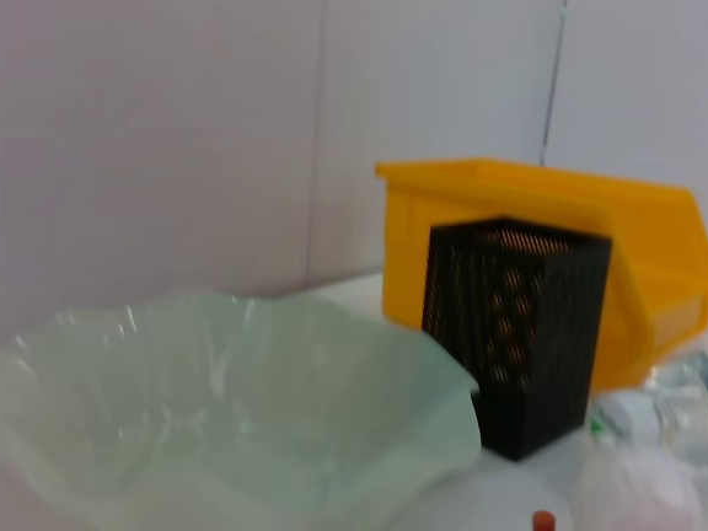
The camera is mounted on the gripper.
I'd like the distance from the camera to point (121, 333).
398 mm
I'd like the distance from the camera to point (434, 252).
401 mm
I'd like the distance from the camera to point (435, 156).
786 mm
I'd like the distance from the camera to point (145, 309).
412 mm
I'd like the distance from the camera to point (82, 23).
475 mm
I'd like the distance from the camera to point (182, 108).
542 mm
